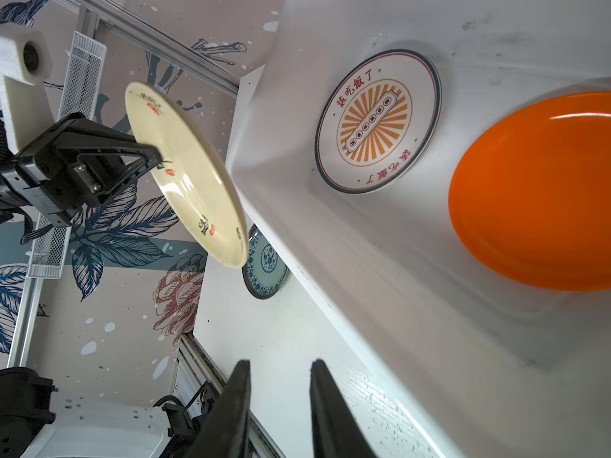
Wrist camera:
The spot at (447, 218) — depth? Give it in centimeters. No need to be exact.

It's 30 centimeters away.

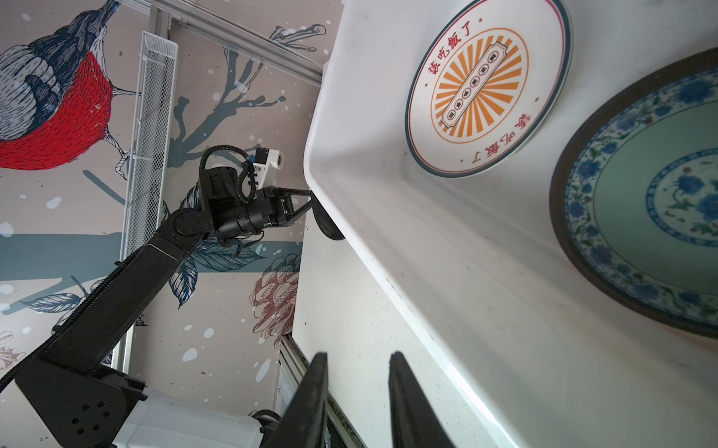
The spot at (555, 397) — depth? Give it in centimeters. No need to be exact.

It's 13 centimeters away.

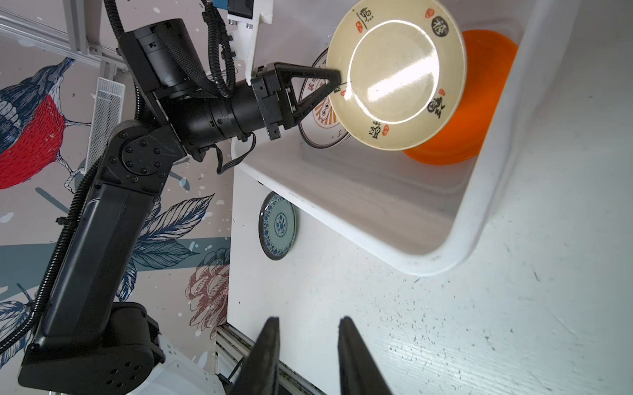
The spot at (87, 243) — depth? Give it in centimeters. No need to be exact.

It's 23 centimeters away.

